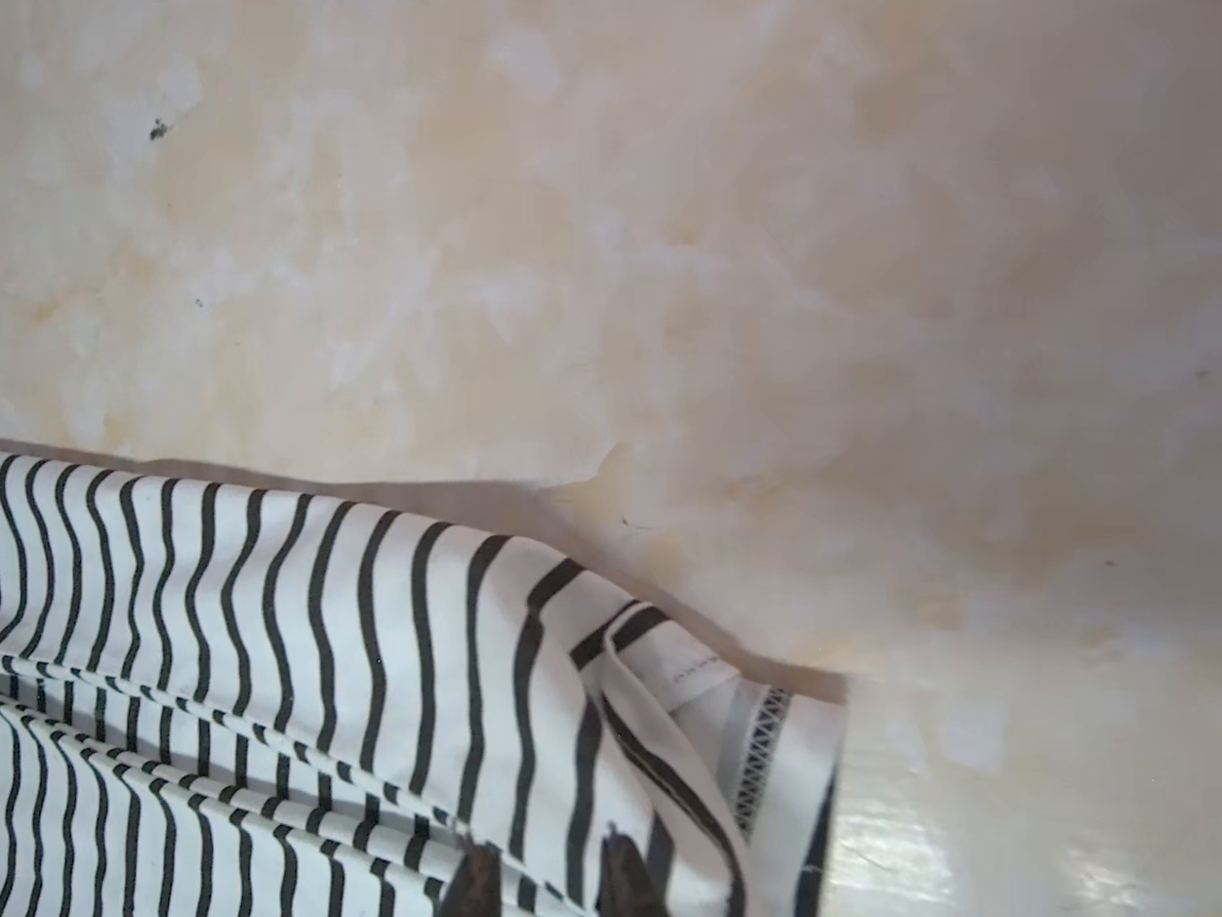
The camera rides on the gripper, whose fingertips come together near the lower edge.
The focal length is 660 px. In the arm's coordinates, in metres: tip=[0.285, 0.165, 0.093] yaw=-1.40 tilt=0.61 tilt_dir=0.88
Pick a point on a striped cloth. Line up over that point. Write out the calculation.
Striped cloth: at (173, 717)
Going straight down, the gripper lands at: (668, 712)
Offset right in the picture ≈ -0.187 m
Offset up in the picture ≈ -0.026 m
Picture right, in the arm's axes = (cos(yaw), sin(yaw)) = (cos(-1.40), sin(-1.40)) = (0.170, -0.985)
Picture up, in the arm's axes = (-sin(yaw), cos(yaw)) = (0.985, 0.170)
Move = offset right · picture right + offset up · picture up = -0.187 · (0.170, -0.985) + (-0.026) · (0.985, 0.170) = (-0.057, 0.180) m
Target = tip + move = (0.285, 0.165) + (-0.057, 0.180) = (0.228, 0.345) m
Length of the move = √((-0.057)² + 0.180²) = 0.189 m
Already lined up (within 0.02 m)? 0.189 ≥ 0.02, so no
